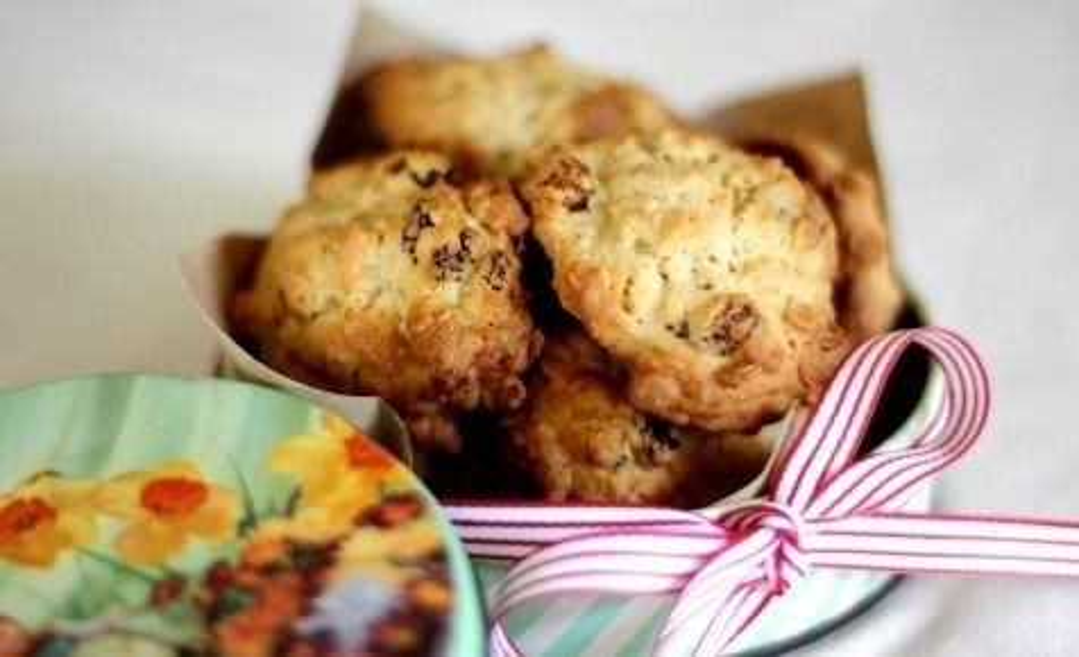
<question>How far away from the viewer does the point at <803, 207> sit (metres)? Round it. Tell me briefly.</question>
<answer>The distance between the lens and the point at <803, 207> is 0.43m.</answer>
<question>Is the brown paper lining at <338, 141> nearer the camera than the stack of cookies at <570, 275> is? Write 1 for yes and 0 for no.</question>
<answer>0</answer>
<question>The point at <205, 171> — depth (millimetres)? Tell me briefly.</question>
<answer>The depth of the point at <205, 171> is 573mm.</answer>
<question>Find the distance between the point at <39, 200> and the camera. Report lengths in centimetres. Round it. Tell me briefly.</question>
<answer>The estimated depth of the point at <39, 200> from the camera is 55cm.</answer>
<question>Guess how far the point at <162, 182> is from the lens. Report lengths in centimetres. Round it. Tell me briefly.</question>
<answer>From where the picture was taken, the point at <162, 182> is about 57cm away.</answer>
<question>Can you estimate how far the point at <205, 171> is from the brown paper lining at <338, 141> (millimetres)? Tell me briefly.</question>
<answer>The Euclidean distance from the brown paper lining at <338, 141> to the point at <205, 171> measures 91mm.</answer>
